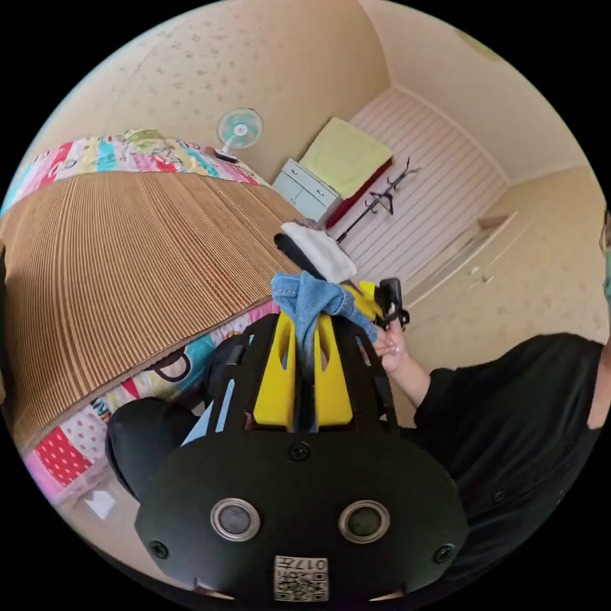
Query: Estimate the distance between the camera and the spot at pixel (183, 193). (Unit: centimetres)
Result: approximately 52 cm
Query: For this photo, is the spot at pixel (361, 266) or the spot at pixel (324, 170) closer to the camera?
Result: the spot at pixel (324, 170)
Query: what depth is the spot at pixel (424, 175) at
(Unit: centimetres)
Result: approximately 175 cm
